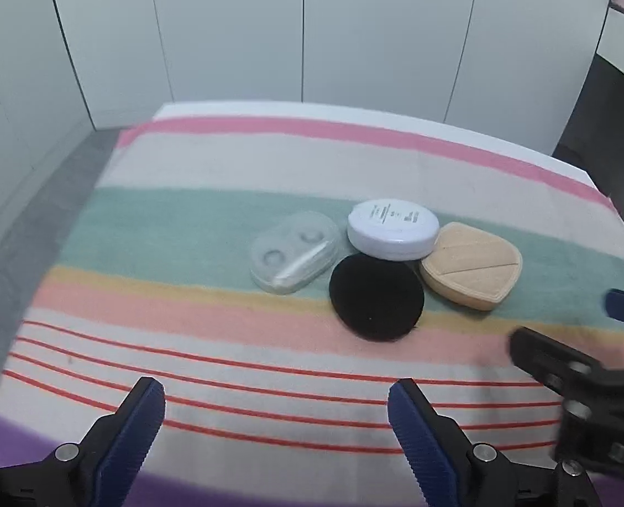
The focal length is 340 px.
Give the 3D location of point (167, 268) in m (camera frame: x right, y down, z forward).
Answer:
(-0.087, 0.008, 0.191)

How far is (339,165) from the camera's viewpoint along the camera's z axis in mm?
266

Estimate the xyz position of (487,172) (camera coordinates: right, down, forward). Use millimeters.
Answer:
(167, -80, 286)

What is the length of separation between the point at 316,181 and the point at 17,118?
1160 mm

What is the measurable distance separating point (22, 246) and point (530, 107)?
1653 mm

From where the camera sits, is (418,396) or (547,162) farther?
(547,162)

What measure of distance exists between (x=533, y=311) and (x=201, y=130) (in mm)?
309

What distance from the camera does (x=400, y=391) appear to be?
0.320 ft

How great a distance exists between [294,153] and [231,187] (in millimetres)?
64

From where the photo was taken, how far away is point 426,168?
27.4 centimetres

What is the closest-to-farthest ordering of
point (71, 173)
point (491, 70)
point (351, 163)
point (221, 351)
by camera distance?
point (221, 351) → point (351, 163) → point (491, 70) → point (71, 173)

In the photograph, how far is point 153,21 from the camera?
824 mm

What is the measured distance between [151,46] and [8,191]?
68.1cm

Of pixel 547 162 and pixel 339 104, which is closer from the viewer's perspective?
pixel 547 162

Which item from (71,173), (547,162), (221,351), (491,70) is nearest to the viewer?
(221,351)

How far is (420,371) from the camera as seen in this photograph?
163mm

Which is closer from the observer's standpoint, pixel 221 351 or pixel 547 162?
pixel 221 351

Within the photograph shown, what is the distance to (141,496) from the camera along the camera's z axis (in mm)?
110

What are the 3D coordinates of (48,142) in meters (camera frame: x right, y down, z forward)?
(-0.945, -0.449, 0.926)

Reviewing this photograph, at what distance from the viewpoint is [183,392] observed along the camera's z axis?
0.477 ft

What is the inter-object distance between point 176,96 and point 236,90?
23.3 cm

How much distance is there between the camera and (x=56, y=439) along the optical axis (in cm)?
11.7

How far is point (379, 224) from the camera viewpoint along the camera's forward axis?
7.62 inches
